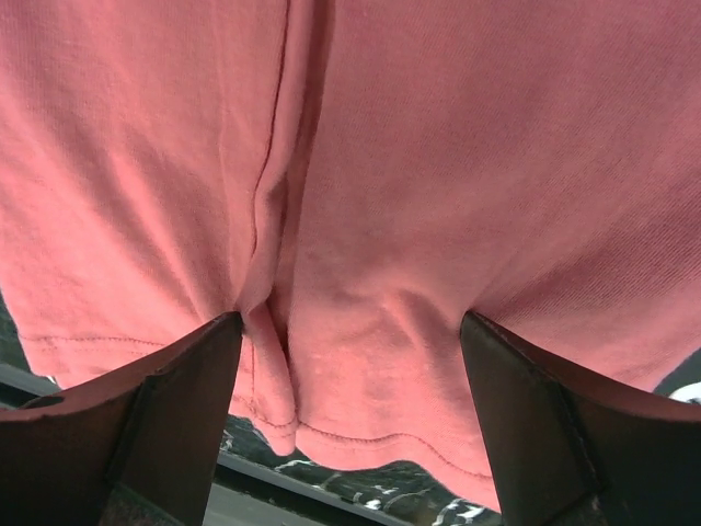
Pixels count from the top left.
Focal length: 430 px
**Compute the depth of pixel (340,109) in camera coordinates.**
roughly 10.9 centimetres

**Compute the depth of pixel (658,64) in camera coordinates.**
roughly 9.4 centimetres

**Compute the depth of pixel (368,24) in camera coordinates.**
roughly 9.7 centimetres

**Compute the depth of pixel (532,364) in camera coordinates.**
roughly 9.7 centimetres

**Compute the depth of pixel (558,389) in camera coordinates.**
roughly 8.3 centimetres

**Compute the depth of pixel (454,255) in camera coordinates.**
roughly 12.8 centimetres

